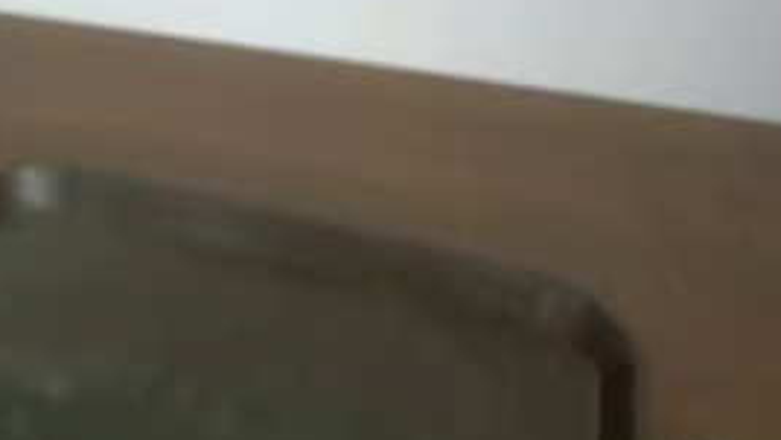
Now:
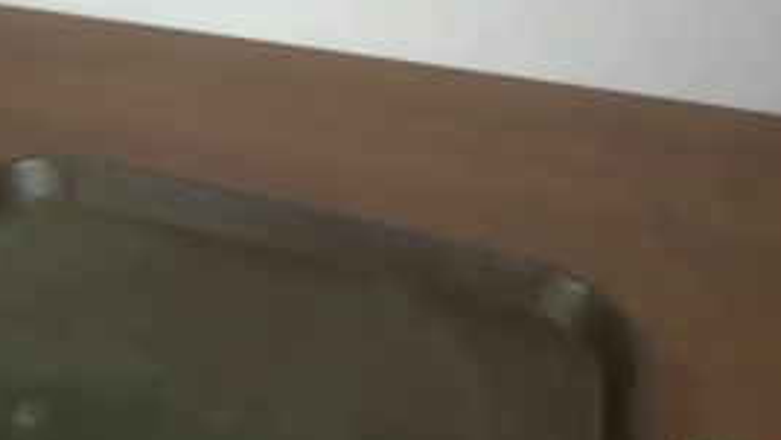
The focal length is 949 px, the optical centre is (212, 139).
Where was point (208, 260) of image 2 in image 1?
[207, 268]
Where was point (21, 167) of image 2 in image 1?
[22, 177]
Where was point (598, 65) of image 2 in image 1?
[597, 73]
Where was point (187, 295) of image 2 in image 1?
[187, 303]
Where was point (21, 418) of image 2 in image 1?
[19, 425]
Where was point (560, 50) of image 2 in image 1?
[559, 59]
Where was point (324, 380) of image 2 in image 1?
[323, 388]
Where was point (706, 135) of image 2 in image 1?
[704, 143]
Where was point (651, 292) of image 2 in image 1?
[649, 300]
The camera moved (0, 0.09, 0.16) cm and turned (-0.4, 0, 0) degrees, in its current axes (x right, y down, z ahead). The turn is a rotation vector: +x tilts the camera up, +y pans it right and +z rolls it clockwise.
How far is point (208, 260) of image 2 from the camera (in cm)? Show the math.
In image 1: (207, 268)
Lens distortion: small
Corrected for the turn = (207, 268) rotated by (0.4, 0, 0) degrees = (207, 261)
Disparity in x = 207 − 208 = -1 px, too small to triangulate
Estimated depth ≈ 42.6 cm
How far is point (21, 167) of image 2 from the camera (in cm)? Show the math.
In image 1: (22, 177)
Lens distortion: small
Corrected for the turn = (22, 177) rotated by (0.4, 0, 0) degrees = (22, 170)
Disparity in y = 170 − 167 = 3 px, too small to triangulate
Estimated depth ≈ 46.9 cm
